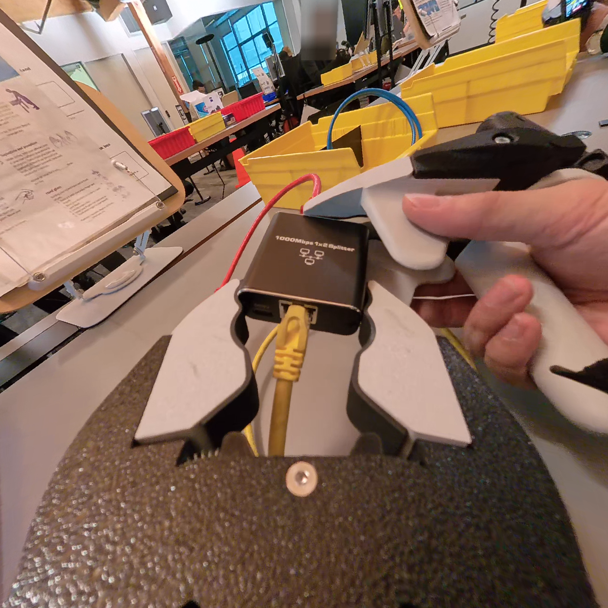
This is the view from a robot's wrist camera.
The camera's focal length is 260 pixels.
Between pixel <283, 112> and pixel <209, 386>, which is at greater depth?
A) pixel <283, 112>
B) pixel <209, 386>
A) pixel <283, 112>

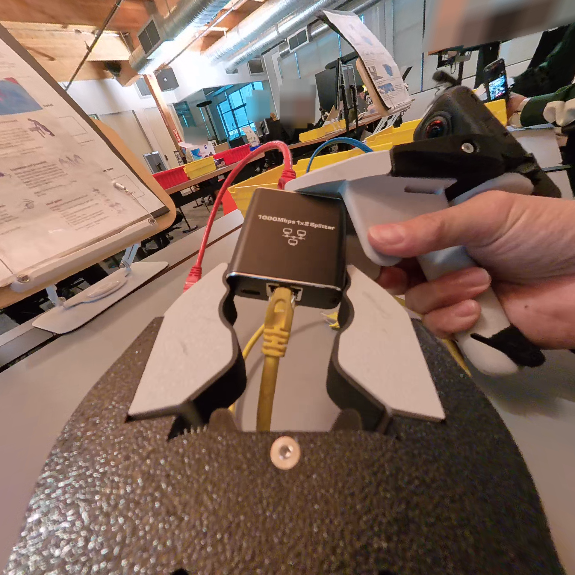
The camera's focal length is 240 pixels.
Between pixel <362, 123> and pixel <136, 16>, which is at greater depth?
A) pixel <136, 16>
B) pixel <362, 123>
A) pixel <136, 16>

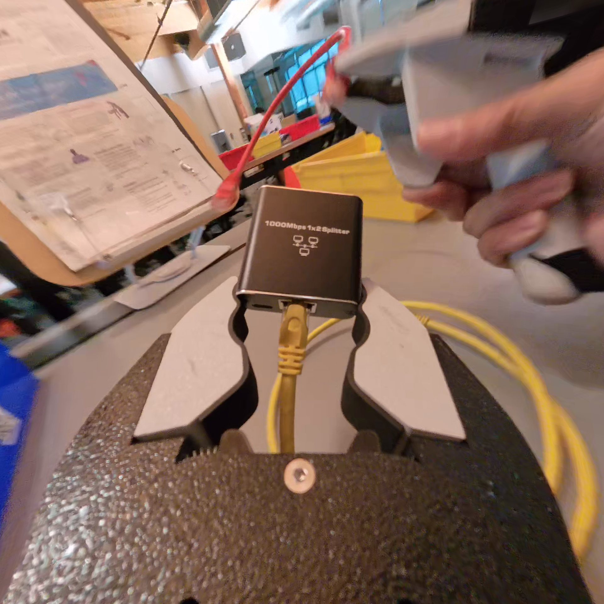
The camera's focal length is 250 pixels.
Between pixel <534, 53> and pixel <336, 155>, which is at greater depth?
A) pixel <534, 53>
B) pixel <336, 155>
B) pixel <336, 155>

